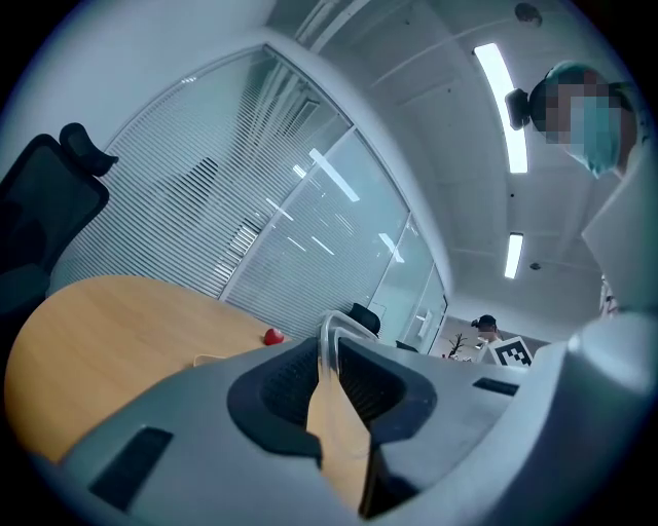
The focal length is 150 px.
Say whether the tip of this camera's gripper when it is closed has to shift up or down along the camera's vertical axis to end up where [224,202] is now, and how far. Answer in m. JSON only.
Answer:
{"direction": "up", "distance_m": 0.378}

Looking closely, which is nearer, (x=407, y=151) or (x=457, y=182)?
(x=407, y=151)

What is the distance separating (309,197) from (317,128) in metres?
0.577

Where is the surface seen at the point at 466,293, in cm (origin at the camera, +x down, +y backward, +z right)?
(87.6, -351.6, 389.0)

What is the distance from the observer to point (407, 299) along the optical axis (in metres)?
1.973

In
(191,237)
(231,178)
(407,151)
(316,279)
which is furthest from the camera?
(407,151)

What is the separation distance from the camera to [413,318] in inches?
87.40

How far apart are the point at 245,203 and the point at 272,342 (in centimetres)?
73.7

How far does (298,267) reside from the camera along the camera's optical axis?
1.024 metres

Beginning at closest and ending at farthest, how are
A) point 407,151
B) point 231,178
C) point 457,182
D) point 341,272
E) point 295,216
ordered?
point 231,178, point 295,216, point 341,272, point 407,151, point 457,182

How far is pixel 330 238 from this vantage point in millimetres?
1142

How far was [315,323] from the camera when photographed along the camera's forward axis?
1.151 metres

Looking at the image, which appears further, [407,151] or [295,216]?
[407,151]

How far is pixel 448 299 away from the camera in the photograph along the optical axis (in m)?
3.488

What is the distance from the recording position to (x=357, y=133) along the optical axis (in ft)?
3.888

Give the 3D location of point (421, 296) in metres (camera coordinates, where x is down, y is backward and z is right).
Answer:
(0.547, -2.258, 1.481)

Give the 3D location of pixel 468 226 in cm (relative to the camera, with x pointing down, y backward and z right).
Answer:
(-78.7, -266.5, 303.1)

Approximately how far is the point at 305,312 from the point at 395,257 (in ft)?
3.803

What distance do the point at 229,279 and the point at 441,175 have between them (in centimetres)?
334.1

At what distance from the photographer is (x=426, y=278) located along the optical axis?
90.18 inches

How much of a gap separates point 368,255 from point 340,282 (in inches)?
15.09

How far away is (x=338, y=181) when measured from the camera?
1.122 meters

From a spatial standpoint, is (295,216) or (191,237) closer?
(191,237)

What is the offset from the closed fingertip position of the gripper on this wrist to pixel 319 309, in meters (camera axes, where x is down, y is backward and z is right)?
(0.309, -1.046, -0.083)

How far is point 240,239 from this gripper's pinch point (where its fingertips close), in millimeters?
863

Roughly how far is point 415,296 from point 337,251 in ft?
5.486

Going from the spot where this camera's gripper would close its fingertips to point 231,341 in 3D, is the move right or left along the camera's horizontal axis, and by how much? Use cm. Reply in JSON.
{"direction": "left", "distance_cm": 35.0}
